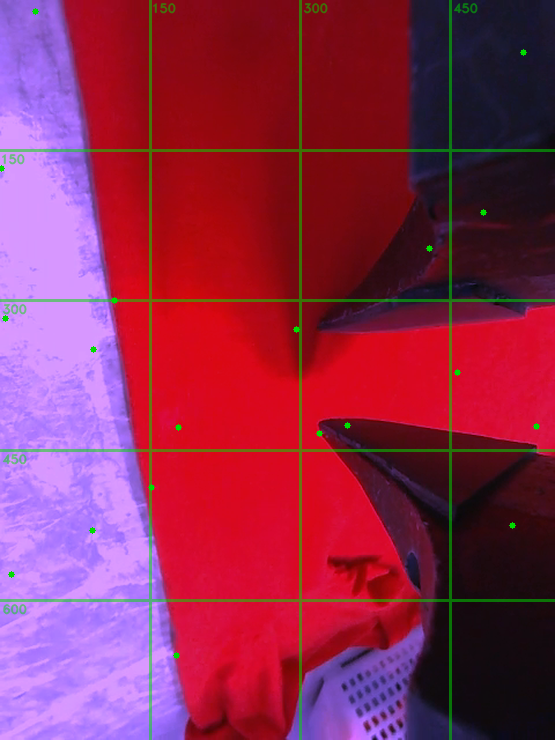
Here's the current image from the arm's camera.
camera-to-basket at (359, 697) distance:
49.5 centimetres
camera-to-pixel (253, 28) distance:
8.8 centimetres
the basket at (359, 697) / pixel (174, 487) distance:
47.9 centimetres
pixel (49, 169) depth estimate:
8.8 centimetres
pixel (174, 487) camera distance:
16.7 centimetres
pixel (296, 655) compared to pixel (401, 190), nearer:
Pixel (401, 190)
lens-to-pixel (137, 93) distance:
8.5 centimetres
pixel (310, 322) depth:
14.5 centimetres
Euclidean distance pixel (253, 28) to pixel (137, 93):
2.6 centimetres
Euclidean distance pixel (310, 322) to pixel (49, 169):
8.3 centimetres
